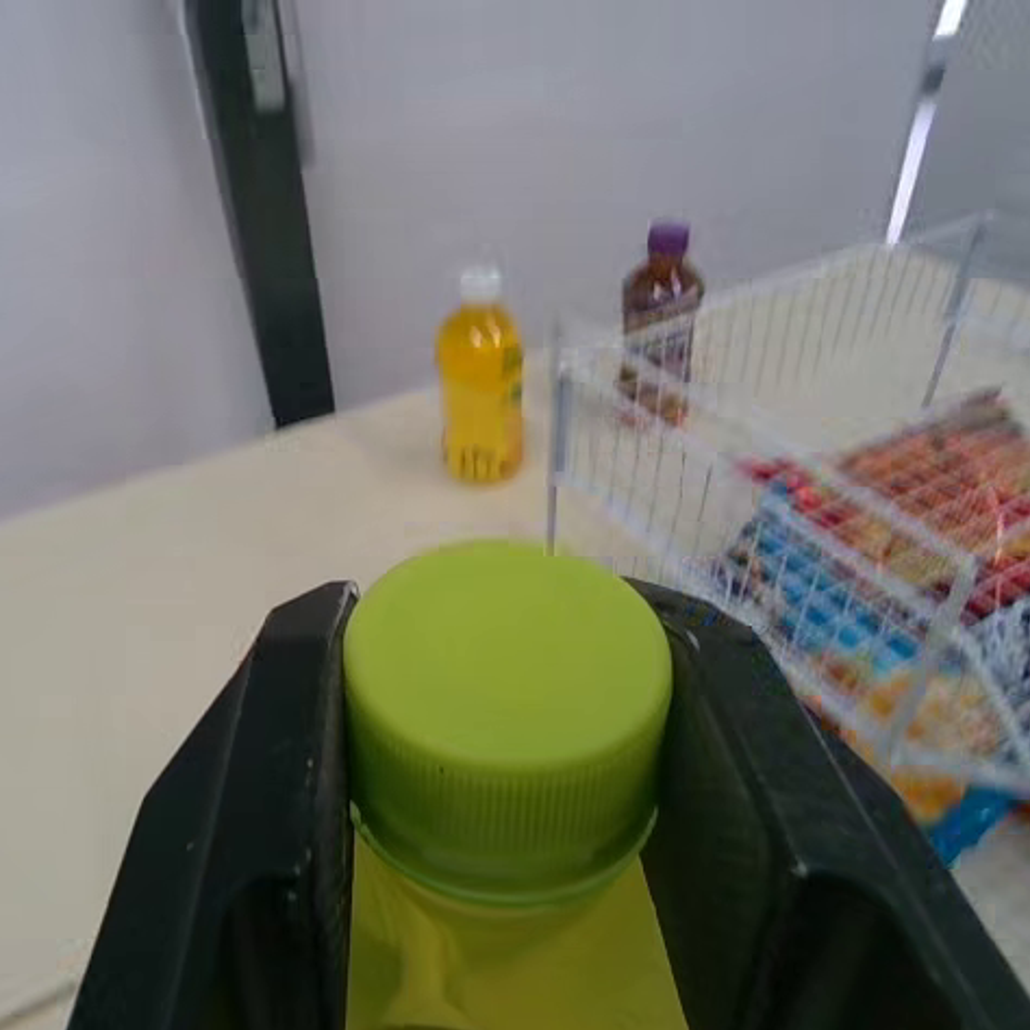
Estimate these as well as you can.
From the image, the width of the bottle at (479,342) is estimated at 5.8 cm.
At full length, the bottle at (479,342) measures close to 15.8 cm.
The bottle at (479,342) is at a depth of 58.0 cm.
